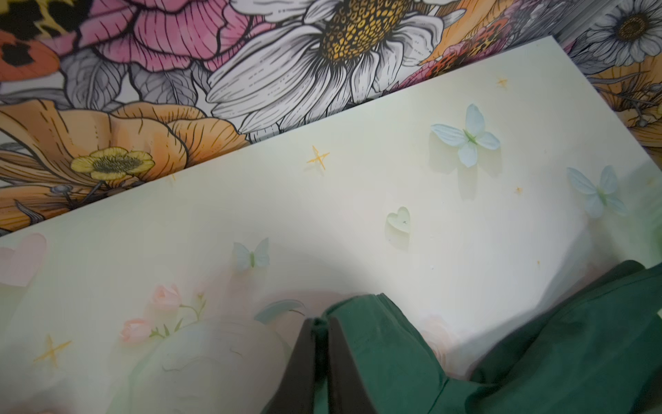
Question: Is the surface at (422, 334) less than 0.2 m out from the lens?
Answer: no

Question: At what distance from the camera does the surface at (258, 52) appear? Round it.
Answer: About 0.20 m.

